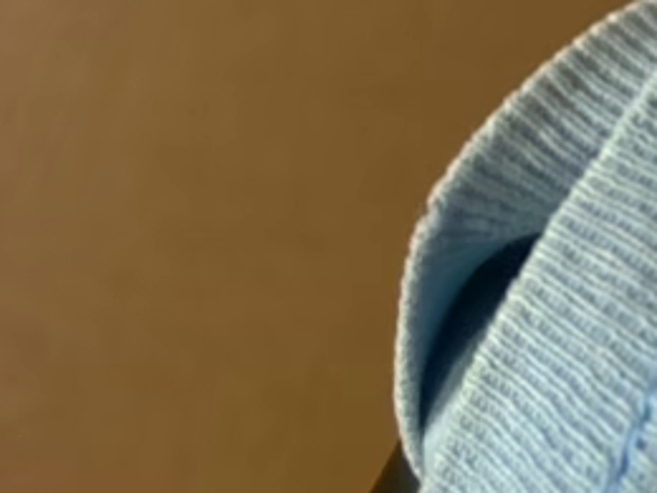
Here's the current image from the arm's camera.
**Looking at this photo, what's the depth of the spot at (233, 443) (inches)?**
11.9 inches

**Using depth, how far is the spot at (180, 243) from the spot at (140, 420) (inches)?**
3.0 inches

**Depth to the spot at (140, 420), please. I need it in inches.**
11.9 inches

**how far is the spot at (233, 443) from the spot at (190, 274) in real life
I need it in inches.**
2.8 inches

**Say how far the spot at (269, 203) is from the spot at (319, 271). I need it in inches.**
1.1 inches

